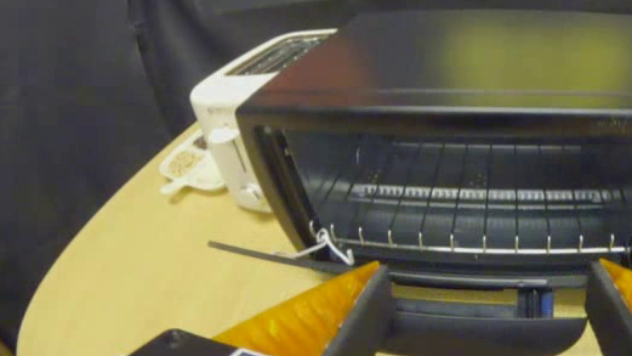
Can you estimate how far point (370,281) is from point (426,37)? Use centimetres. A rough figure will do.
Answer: 20 centimetres
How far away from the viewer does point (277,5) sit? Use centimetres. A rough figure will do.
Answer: 60 centimetres
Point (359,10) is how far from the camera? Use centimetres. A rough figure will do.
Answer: 55 centimetres
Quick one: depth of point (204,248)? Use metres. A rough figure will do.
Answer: 0.39 metres
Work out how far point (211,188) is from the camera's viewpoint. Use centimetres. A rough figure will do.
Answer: 46 centimetres
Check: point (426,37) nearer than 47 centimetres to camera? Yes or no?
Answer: Yes
